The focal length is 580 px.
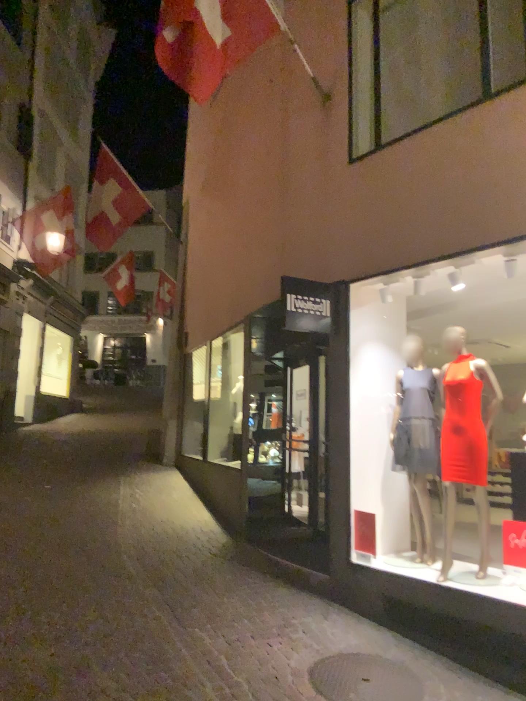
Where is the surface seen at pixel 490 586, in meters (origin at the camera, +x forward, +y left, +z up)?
(3.94, -1.55, -1.65)

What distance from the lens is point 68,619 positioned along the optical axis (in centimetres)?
399

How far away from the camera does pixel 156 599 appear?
449 cm

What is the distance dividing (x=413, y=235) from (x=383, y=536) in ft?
8.23

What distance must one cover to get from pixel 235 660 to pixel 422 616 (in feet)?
4.63

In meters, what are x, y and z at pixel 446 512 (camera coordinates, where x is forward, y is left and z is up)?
(4.38, -1.39, -1.27)

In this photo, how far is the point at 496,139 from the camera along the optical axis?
13.5 ft

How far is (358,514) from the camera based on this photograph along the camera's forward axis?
191 inches

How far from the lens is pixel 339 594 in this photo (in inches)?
189

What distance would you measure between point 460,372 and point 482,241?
3.29ft

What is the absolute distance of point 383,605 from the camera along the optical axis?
4.43m

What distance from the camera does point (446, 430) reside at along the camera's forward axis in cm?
443

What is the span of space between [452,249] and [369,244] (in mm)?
819

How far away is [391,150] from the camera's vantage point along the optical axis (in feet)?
16.0

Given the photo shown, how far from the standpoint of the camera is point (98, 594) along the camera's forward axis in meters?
4.47

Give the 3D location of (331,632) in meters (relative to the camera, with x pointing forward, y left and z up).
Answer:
(4.18, -0.50, -2.08)
